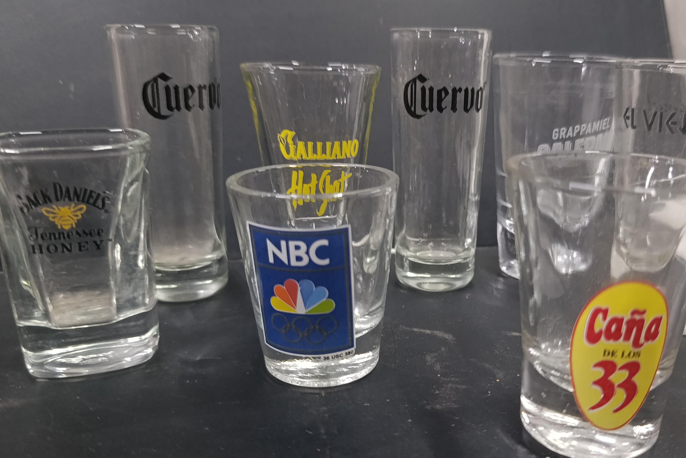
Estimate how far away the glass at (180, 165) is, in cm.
24.0
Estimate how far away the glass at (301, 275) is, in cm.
18.9
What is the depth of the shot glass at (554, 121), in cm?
26.9
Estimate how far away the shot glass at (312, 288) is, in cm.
18.9
